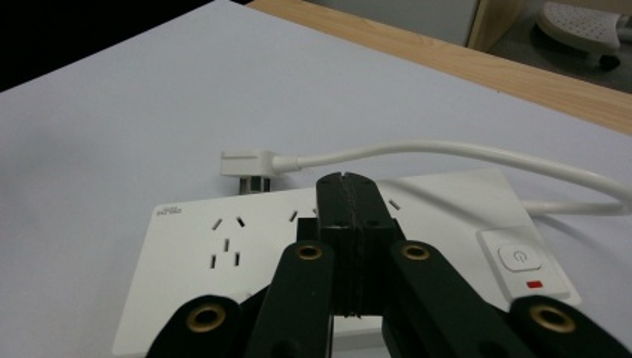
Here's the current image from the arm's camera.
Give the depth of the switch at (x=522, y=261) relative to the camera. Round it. 6 inches.
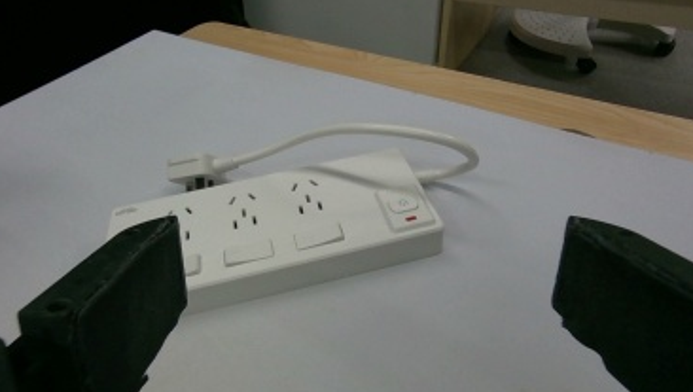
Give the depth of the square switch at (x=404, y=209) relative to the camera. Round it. 10 inches.
